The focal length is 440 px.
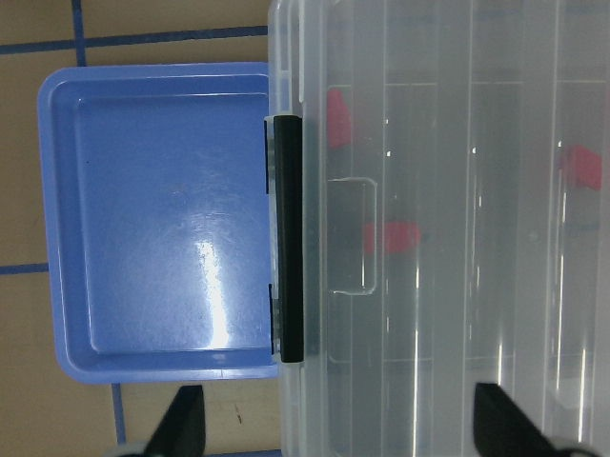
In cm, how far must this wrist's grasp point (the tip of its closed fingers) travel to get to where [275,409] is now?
37.2

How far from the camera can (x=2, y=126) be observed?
1.553 feet

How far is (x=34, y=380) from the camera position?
49.4 centimetres

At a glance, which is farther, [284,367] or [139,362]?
[139,362]

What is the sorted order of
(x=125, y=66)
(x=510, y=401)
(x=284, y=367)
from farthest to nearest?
(x=125, y=66) > (x=284, y=367) > (x=510, y=401)

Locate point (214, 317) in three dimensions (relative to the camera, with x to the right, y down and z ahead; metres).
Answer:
(-0.105, 0.100, 0.490)

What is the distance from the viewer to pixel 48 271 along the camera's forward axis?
484 mm

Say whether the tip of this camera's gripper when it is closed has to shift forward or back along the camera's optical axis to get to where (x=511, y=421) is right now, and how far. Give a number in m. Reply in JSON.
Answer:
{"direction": "back", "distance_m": 0.041}

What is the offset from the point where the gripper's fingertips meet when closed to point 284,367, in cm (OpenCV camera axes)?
(-3.0, 4.5, 16.3)

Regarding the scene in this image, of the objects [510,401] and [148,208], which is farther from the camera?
[148,208]

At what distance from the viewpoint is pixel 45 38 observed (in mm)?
468

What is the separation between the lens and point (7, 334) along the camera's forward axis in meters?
0.490

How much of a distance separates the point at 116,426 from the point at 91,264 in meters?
0.187

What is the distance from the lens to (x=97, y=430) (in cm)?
49.9

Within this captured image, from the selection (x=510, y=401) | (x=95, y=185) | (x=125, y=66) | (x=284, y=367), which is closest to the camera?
(x=510, y=401)

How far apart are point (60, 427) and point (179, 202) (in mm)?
292

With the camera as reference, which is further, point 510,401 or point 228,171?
point 228,171

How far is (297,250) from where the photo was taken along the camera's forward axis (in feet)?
1.035

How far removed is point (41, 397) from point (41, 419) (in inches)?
1.02

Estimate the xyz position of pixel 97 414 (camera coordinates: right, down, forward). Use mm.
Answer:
(-239, 212, 497)

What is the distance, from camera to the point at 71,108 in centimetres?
46.7

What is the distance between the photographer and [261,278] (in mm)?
487

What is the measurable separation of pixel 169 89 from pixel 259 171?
12.7 centimetres

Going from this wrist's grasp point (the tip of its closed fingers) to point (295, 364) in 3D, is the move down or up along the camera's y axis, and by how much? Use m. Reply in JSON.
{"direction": "down", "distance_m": 0.041}

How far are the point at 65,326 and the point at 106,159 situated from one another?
18.2cm

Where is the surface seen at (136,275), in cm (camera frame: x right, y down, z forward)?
(-19.0, 5.3, 48.5)

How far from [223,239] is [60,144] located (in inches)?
7.68
